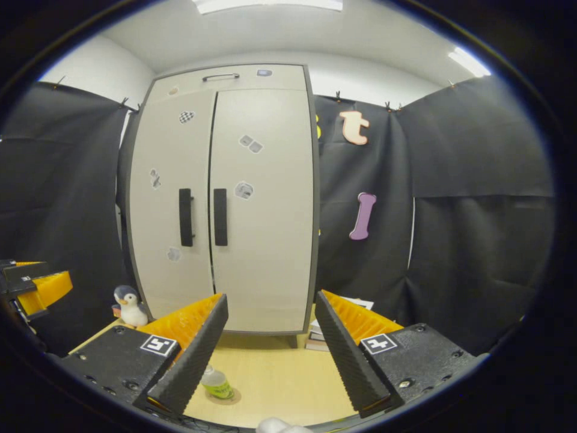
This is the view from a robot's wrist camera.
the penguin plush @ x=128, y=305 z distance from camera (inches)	19
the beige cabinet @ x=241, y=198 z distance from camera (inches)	17
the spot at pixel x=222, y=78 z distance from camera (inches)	16
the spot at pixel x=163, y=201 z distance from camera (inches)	16
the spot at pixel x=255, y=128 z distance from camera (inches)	17
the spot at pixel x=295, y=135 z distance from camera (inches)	17
